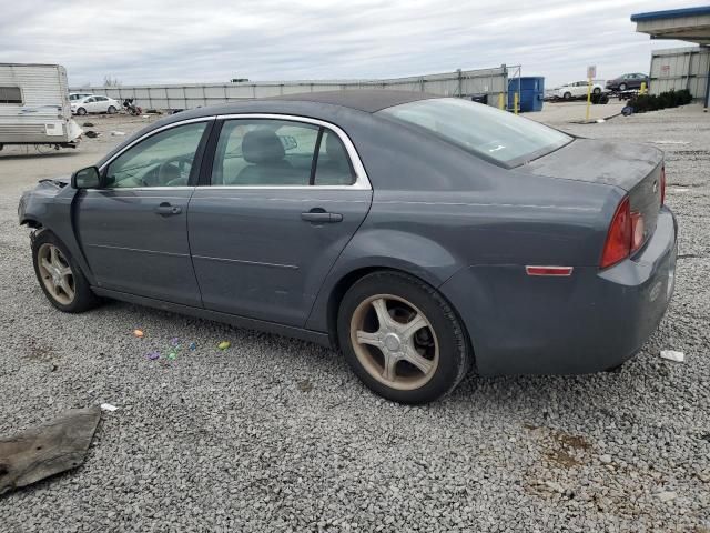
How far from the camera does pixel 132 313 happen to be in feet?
15.6

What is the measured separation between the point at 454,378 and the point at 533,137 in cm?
157

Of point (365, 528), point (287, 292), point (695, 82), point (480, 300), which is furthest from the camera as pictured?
point (695, 82)

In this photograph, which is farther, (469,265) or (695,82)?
(695,82)

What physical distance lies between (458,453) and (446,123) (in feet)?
5.71

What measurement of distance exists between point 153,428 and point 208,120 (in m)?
1.88

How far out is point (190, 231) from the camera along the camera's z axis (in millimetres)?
3703

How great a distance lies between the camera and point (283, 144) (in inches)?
136

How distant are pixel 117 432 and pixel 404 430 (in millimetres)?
1479

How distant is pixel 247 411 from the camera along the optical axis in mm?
3215

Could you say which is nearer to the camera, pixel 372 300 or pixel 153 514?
pixel 153 514

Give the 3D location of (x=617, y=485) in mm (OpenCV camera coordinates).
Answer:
(1083, 905, 2469)

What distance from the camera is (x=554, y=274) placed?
8.41ft

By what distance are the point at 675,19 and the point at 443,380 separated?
26312mm

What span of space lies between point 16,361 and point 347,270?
249cm

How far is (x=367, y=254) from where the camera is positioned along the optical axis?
9.72 feet

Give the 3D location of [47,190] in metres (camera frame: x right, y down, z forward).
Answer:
(-2.42, -0.60, 4.71)

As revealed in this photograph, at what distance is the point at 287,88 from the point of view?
37.9 metres

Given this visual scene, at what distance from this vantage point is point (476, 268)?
8.92ft

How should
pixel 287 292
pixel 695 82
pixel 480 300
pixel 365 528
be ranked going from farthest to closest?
pixel 695 82 > pixel 287 292 > pixel 480 300 > pixel 365 528

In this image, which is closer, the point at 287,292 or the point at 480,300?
the point at 480,300

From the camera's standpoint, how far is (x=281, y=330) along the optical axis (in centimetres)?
353

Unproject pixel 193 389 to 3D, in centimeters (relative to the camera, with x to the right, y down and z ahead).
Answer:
(-94, 72, 349)
